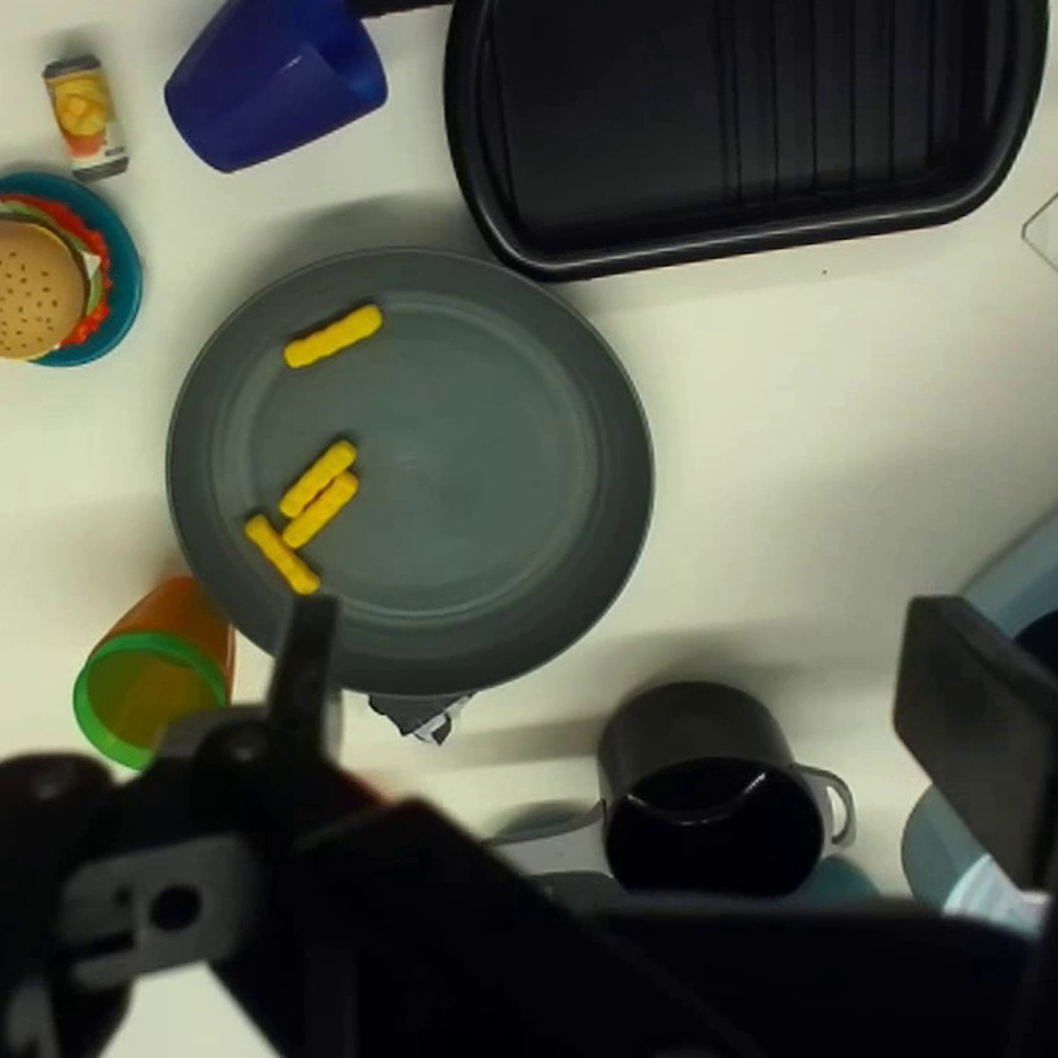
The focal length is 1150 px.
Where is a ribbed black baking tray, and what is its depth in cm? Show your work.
Location: (613, 86)
Edge pixels: (444, 105), (1035, 105)
Apparent size = 1035 - 444 = 591 px
Physical size ≈ 26.0 cm
Depth = focal length · physical size / apparent size = 1150 · 26.0 / 591 = 50.6 cm
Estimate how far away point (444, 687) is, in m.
0.648
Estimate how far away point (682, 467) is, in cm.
61.9
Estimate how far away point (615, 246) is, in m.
0.549
